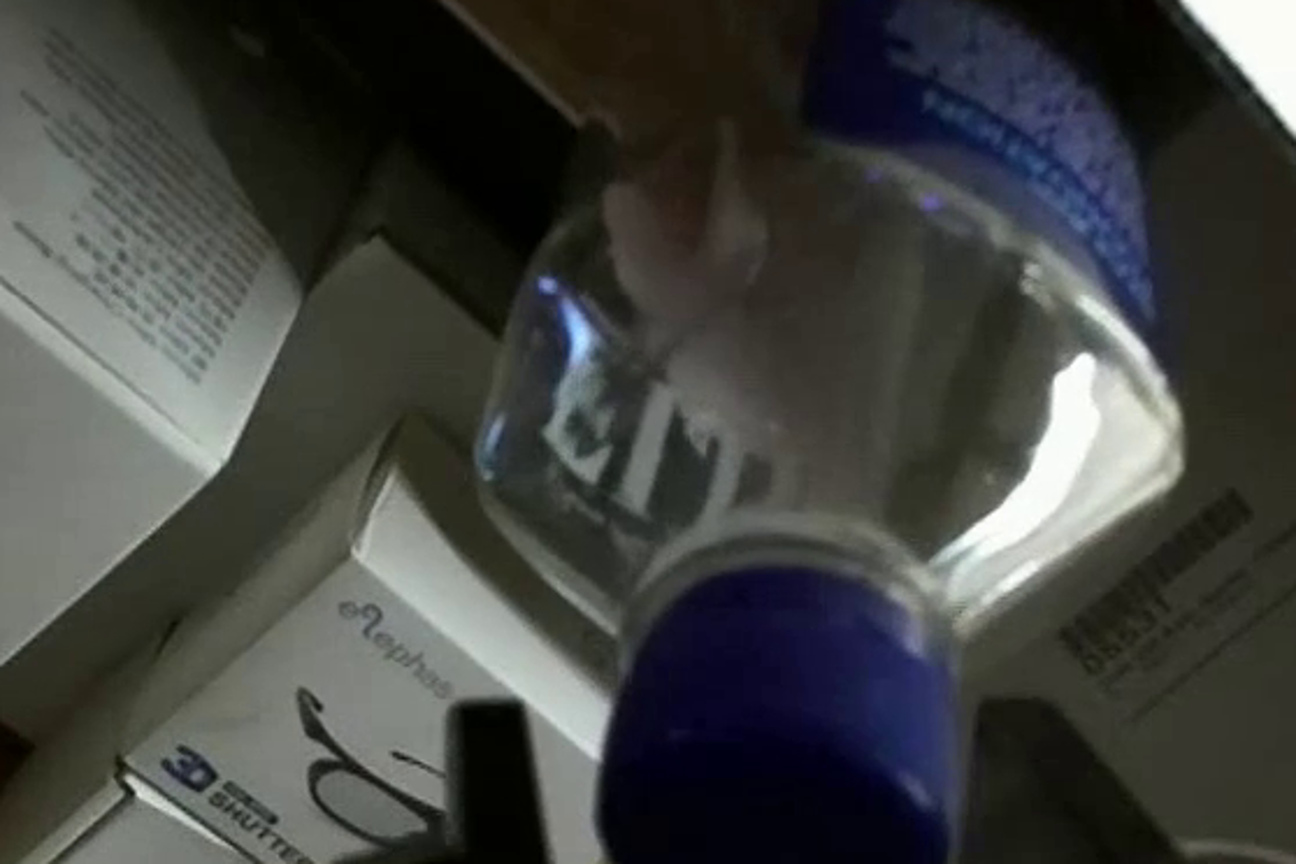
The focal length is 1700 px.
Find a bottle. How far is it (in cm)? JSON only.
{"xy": [832, 412], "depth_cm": 16.3}
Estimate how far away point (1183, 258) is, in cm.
28.7
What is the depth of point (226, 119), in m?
0.338
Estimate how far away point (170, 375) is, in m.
0.293
